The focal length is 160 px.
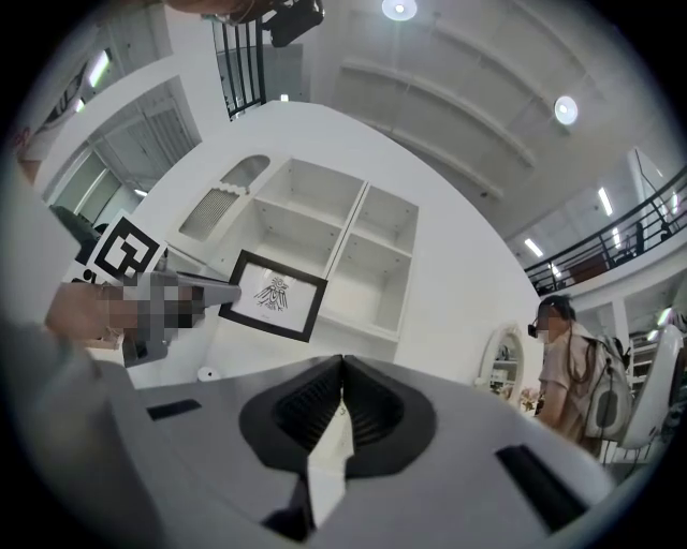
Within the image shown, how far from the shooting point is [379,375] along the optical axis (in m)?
0.08

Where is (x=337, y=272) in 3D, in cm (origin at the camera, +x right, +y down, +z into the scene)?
(-3.6, -0.9, 78.3)

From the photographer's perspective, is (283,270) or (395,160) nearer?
(283,270)

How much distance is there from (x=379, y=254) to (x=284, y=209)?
421mm

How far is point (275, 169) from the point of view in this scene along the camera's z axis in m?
0.64

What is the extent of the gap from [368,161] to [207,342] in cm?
160.0

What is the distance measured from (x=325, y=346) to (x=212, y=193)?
2.779 feet

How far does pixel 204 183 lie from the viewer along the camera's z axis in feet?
2.75

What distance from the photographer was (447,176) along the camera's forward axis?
2.81 m

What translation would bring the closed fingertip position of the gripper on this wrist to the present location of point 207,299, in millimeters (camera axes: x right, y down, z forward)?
(-162, -22, 56)

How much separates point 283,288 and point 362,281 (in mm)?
570

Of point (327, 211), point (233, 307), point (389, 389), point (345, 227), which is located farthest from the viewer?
point (327, 211)

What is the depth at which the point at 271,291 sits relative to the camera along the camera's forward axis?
24.6 cm

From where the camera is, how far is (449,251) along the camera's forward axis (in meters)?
0.97

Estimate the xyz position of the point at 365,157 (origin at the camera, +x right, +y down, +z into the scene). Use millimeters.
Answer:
(174, -998, 1189)

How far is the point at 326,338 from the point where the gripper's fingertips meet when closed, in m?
0.61

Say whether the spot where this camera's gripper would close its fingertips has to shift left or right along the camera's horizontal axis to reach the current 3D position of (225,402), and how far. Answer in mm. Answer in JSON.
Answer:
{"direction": "left", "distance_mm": 39}

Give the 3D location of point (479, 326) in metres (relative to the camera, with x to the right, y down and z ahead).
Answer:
(0.852, 0.330, 0.828)

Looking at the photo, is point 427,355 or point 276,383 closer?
point 276,383

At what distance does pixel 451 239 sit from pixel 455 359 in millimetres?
783

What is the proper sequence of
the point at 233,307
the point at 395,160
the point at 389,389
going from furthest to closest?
the point at 395,160 > the point at 233,307 > the point at 389,389

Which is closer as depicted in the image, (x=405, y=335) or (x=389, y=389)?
(x=389, y=389)

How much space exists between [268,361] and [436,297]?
2.962 feet

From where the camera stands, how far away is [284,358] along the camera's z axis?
2.028 feet

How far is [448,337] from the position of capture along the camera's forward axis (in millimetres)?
776

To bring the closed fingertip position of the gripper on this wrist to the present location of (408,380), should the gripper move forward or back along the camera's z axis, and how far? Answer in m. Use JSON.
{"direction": "back", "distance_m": 0.034}

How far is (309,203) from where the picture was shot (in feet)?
2.94
